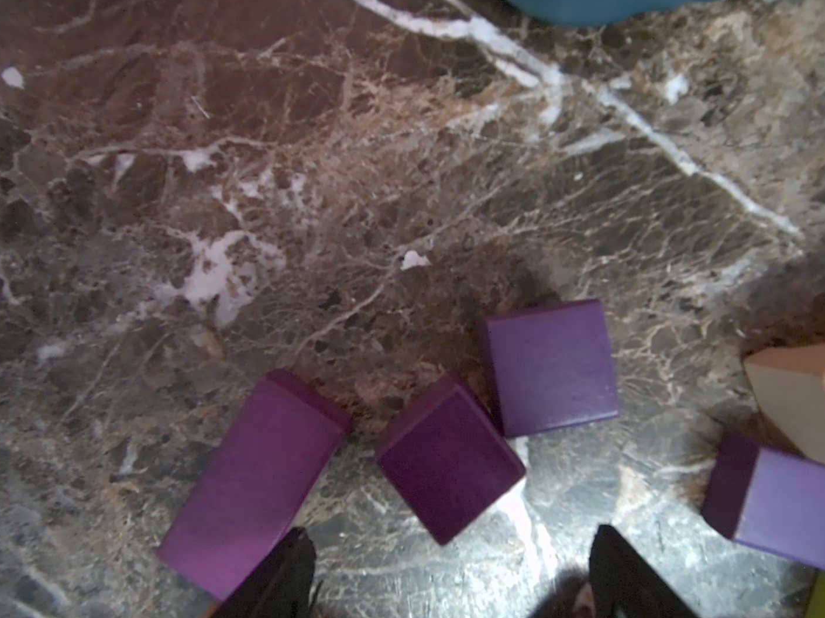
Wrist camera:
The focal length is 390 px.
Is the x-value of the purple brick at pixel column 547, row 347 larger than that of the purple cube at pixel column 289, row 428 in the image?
yes
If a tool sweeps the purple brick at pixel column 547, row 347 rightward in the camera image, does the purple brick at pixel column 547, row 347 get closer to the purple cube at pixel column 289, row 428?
no
